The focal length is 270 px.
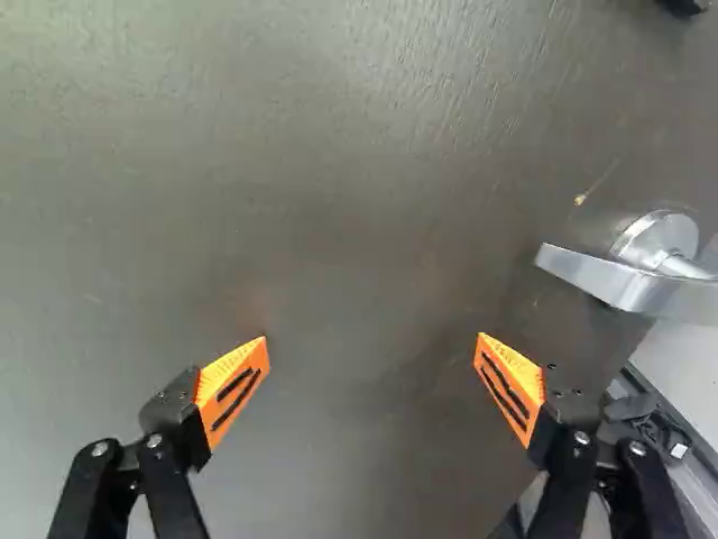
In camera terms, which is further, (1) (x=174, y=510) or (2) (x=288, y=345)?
(2) (x=288, y=345)

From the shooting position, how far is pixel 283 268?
0.556 feet

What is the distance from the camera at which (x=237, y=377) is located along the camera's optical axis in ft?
0.464

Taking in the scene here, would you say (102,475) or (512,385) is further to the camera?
(512,385)

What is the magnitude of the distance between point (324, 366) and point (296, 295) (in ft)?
0.199

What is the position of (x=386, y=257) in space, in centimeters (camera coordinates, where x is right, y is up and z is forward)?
(1.1, 1.5, 17.6)

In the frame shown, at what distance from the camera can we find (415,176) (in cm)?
15.9

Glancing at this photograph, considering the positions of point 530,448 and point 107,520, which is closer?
point 107,520

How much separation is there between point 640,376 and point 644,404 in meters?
0.131

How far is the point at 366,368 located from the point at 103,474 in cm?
15.0

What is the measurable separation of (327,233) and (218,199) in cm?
6.1

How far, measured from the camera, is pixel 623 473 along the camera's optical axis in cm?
9.5

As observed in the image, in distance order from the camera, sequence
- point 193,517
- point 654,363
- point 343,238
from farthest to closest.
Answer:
point 654,363 > point 343,238 > point 193,517

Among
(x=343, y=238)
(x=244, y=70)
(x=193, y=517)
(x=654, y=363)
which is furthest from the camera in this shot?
(x=654, y=363)

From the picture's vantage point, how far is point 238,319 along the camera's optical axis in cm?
17.4

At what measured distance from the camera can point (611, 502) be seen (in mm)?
98

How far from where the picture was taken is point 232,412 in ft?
0.455

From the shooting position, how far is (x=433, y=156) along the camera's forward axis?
0.156m

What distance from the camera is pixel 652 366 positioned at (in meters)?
0.618

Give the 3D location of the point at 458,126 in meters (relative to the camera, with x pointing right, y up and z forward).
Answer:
(0.050, 0.088, 0.151)

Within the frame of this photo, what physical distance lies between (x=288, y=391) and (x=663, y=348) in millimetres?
851

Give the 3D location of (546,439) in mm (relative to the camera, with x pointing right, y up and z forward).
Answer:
(74, -66, 111)
